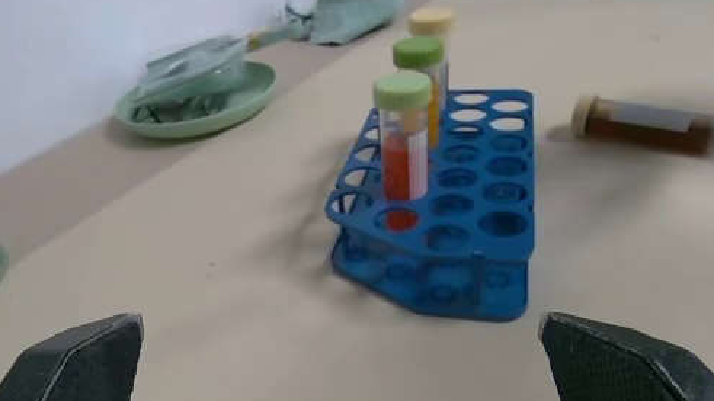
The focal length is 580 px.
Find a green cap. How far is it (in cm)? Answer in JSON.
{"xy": [399, 92], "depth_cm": 32.4}
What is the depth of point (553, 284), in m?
0.35
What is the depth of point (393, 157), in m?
0.35
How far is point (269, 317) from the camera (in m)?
0.36
